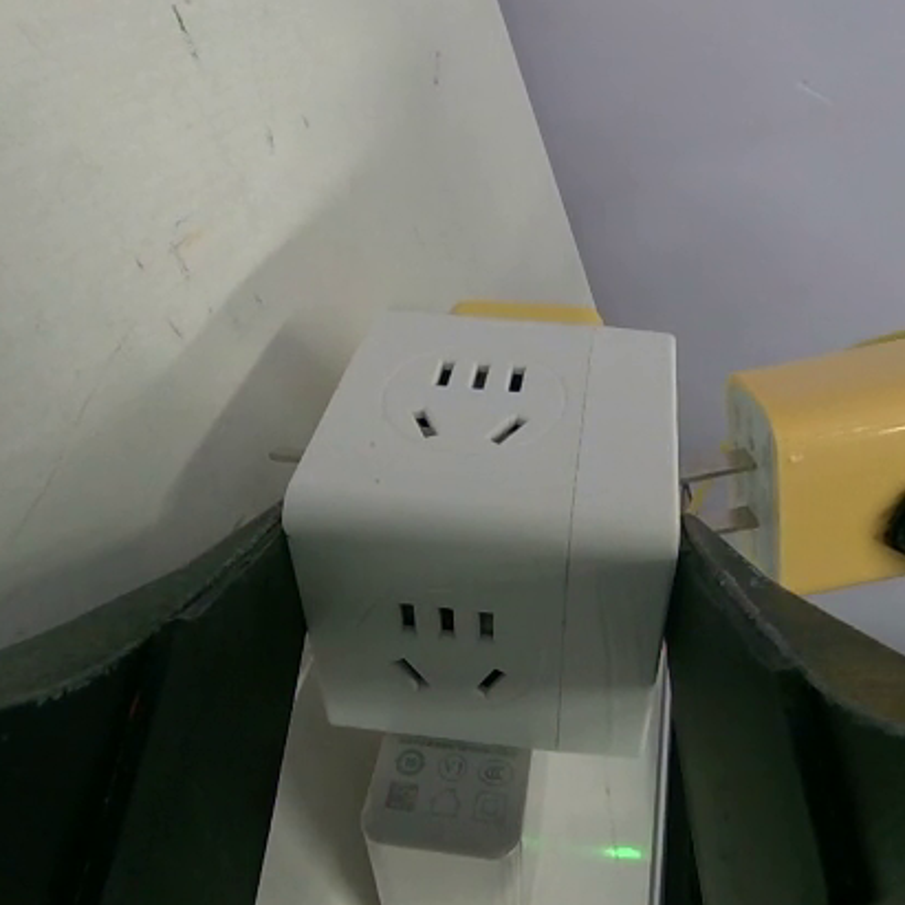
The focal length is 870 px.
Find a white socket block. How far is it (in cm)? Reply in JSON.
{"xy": [478, 516], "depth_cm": 12.7}
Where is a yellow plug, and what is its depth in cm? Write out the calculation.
Location: (837, 430)
Edges: (848, 351), (894, 576)
Apparent size = √((894 - 848)² + (576 - 351)²) = 230 px
Actual size ≈ 4.2 cm
Depth = focal length · actual size / apparent size = 870 · 4.2 / 230 = 15.9 cm
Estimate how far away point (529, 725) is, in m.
0.15
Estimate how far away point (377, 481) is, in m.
0.13
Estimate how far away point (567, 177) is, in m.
0.53
